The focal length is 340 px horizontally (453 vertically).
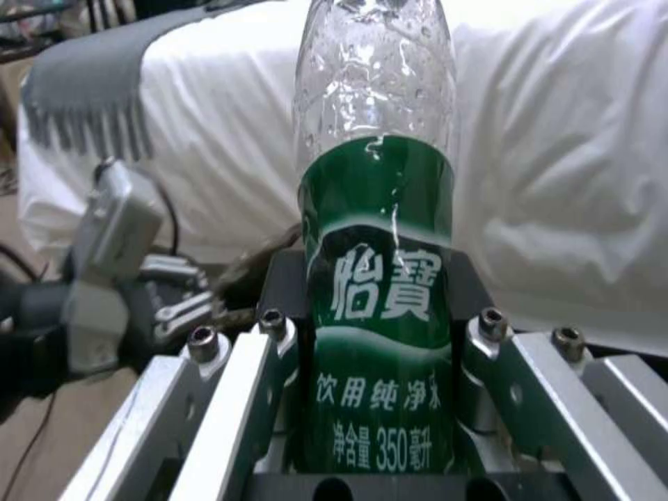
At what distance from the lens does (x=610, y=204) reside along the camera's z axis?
301mm

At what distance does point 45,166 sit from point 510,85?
85.0 centimetres

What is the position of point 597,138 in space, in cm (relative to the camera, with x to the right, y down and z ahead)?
(23.2, -7.4, 29.7)

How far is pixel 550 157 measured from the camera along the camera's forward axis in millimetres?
318

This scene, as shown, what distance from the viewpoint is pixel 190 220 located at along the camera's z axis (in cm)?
65.5

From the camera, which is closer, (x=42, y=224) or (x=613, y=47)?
(x=613, y=47)

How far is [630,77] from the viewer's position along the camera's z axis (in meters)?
0.281

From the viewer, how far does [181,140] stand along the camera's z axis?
23.14 inches

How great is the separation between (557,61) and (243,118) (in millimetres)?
398

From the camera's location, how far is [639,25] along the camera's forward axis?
0.279m

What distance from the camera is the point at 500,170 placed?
342 millimetres

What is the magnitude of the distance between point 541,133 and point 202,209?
1.778ft

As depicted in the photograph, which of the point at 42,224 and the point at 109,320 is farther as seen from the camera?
the point at 42,224

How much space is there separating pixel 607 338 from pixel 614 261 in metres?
0.080

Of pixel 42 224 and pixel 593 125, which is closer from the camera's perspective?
pixel 593 125

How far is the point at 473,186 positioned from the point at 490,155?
3.0 cm

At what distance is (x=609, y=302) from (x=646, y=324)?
3.1 cm

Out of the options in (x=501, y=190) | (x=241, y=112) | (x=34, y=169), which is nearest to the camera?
(x=501, y=190)

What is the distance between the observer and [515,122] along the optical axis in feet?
1.067

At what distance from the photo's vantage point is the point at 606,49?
0.944 ft

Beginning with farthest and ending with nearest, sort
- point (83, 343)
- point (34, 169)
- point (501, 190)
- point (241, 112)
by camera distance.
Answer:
point (34, 169), point (241, 112), point (501, 190), point (83, 343)

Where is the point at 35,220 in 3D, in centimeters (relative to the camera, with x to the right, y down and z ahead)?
(-62.0, -4.4, 69.8)

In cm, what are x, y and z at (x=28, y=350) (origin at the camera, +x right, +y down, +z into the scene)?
(-21.5, 5.3, 23.7)
